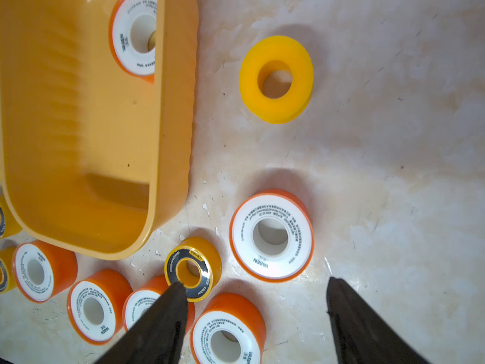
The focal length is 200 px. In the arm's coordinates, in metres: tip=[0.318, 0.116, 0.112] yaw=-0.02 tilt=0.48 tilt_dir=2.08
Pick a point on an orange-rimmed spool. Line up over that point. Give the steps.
Orange-rimmed spool: at (144, 297)
Going straight down, the gripper lands at: (283, 235)
Error right in the image ≈ -0.146 m
Error up in the image ≈ -0.074 m
Image right, in the arm's axes = (cos(yaw), sin(yaw)) = (cos(-0.02), sin(-0.02)) = (1.000, -0.020)
Image up, in the arm's axes = (-sin(yaw), cos(yaw)) = (0.020, 1.000)
Move = error right · image right + error up · image up = -0.146 · (1.000, -0.020) + (-0.074) · (0.020, 1.000) = (-0.147, -0.071) m
Goal = tip + move = (0.318, 0.116) + (-0.147, -0.071) = (0.171, 0.045) m
Distance to move = √((-0.147)² + (-0.071)²) = 0.163 m
Already lined up (within 0.02 m)? 0.163 ≥ 0.02, so no
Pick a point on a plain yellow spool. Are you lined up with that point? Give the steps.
Plain yellow spool: at (277, 53)
Going straight down, the gripper lands at: (283, 235)
Error right in the image ≈ -0.006 m
Error up in the image ≈ 0.135 m
Image right, in the arm's axes = (cos(yaw), sin(yaw)) = (cos(-0.02), sin(-0.02)) = (1.000, -0.020)
Image up, in the arm's axes = (-sin(yaw), cos(yaw)) = (0.020, 1.000)
Move = error right · image right + error up · image up = -0.006 · (1.000, -0.020) + 0.135 · (0.020, 1.000) = (-0.003, 0.135) m
Goal = tip + move = (0.318, 0.116) + (-0.003, 0.135) = (0.315, 0.251) m
Distance to move = √((-0.003)² + 0.135²) = 0.135 m
Lined up (within 0.02 m)? 0.135 ≥ 0.02, so no
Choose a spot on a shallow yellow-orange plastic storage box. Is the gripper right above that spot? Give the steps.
Shallow yellow-orange plastic storage box: at (95, 129)
Going straight down, the gripper lands at: (283, 235)
Error right in the image ≈ -0.217 m
Error up in the image ≈ 0.092 m
Image right, in the arm's axes = (cos(yaw), sin(yaw)) = (cos(-0.02), sin(-0.02)) = (1.000, -0.020)
Image up, in the arm's axes = (-sin(yaw), cos(yaw)) = (0.020, 1.000)
Move = error right · image right + error up · image up = -0.217 · (1.000, -0.020) + 0.092 · (0.020, 1.000) = (-0.215, 0.096) m
Goal = tip + move = (0.318, 0.116) + (-0.215, 0.096) = (0.103, 0.212) m
Distance to move = √((-0.215)² + 0.096²) = 0.235 m
Lined up (within 0.02 m)? 0.235 ≥ 0.02, so no
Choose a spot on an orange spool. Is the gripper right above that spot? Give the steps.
Orange spool: at (97, 296)
Going straight down, the gripper lands at: (283, 235)
Error right in the image ≈ -0.208 m
Error up in the image ≈ -0.083 m
Image right, in the arm's axes = (cos(yaw), sin(yaw)) = (cos(-0.02), sin(-0.02)) = (1.000, -0.020)
Image up, in the arm's axes = (-sin(yaw), cos(yaw)) = (0.020, 1.000)
Move = error right · image right + error up · image up = -0.208 · (1.000, -0.020) + (-0.083) · (0.020, 1.000) = (-0.210, -0.079) m
Goal = tip + move = (0.318, 0.116) + (-0.210, -0.079) = (0.108, 0.037) m
Distance to move = √((-0.210)² + (-0.079)²) = 0.224 m
Lined up (within 0.02 m)? 0.224 ≥ 0.02, so no
